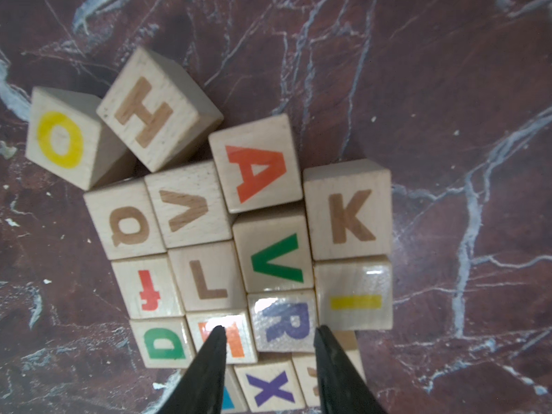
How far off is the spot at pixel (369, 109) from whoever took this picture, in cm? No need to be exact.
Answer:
About 10 centimetres.
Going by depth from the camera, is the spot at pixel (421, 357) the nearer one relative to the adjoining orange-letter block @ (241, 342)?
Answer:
No.
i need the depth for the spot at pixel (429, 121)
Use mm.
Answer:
About 103 millimetres.
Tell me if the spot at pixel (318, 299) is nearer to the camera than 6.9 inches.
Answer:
Yes.
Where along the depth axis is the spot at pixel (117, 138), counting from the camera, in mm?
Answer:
About 100 millimetres.
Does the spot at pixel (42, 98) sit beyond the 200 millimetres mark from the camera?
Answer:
No.
